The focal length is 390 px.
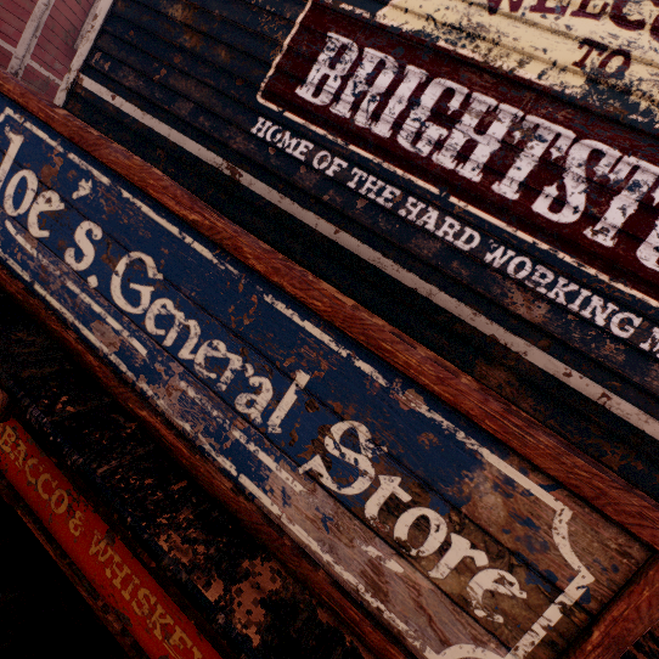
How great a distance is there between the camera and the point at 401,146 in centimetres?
333

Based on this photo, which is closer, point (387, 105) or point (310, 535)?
point (310, 535)

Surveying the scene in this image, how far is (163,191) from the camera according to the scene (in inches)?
61.6

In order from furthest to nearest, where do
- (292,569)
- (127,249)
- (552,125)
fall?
(552,125) > (127,249) > (292,569)

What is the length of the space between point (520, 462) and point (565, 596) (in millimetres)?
374

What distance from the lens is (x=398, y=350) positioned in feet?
4.14

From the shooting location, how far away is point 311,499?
4.41ft

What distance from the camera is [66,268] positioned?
5.71 feet

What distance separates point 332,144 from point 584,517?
3.32 meters

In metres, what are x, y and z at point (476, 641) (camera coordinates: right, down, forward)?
(0.43, 0.93, 1.18)

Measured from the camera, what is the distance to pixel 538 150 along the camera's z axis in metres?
3.03

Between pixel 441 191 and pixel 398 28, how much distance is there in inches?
59.1

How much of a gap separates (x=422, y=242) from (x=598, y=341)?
1448mm

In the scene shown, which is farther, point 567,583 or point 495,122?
point 495,122

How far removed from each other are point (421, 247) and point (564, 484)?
2.41 m

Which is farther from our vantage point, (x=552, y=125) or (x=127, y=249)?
(x=552, y=125)

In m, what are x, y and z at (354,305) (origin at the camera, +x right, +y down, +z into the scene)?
(0.08, -0.08, 1.32)

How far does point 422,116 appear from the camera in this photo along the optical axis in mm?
3303

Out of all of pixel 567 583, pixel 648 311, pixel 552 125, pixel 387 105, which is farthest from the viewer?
pixel 387 105

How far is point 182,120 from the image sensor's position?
13.2 feet

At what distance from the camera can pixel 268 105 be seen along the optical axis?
3732 millimetres

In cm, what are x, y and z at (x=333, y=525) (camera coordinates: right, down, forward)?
(1, 67, 132)

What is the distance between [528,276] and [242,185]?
2.66 m
